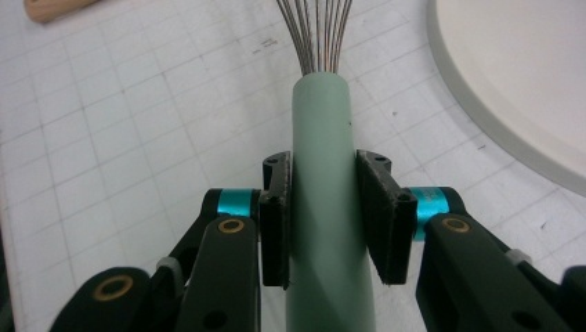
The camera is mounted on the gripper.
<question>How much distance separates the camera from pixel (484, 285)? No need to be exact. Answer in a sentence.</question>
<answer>It's about 52 mm away.</answer>
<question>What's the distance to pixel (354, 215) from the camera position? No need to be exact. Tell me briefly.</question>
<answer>Around 88 mm.</answer>
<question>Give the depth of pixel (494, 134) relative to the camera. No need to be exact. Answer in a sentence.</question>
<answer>Pixel (494, 134) sits about 144 mm away.</answer>
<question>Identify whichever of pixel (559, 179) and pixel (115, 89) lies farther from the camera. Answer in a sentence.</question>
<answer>Pixel (115, 89) is the farther one.</answer>
